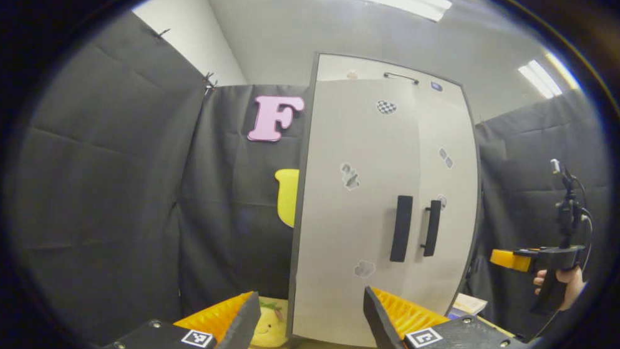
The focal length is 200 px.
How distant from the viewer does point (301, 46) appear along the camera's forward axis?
7.527ft

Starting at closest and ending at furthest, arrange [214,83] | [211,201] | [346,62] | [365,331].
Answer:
1. [365,331]
2. [346,62]
3. [211,201]
4. [214,83]

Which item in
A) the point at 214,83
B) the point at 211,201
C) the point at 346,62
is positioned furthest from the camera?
the point at 214,83

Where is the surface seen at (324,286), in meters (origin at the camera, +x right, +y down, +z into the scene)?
(0.035, 0.310, 0.418)

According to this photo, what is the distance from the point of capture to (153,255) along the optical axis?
0.670 m

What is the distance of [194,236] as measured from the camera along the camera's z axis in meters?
0.939

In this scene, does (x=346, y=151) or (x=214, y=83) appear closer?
(x=346, y=151)

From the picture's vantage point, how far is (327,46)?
7.374ft

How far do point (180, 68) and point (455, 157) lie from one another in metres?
1.437

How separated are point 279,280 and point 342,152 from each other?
89.0 centimetres

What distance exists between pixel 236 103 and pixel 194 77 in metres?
0.403

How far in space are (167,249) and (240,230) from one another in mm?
437

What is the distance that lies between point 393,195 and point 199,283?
1.159m

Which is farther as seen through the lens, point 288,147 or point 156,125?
point 288,147

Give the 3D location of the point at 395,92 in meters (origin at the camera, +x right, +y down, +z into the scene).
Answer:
(0.230, -0.260, 0.467)

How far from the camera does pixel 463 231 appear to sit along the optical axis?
1.397 ft

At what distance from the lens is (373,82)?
488mm

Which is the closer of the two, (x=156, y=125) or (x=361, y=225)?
(x=361, y=225)

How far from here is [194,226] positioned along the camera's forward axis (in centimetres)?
94.9

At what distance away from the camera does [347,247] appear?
418mm

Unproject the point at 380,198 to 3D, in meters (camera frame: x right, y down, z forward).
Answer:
(0.155, 0.056, 0.412)

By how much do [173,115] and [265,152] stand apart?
2.009 feet

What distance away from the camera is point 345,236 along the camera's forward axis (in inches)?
16.72
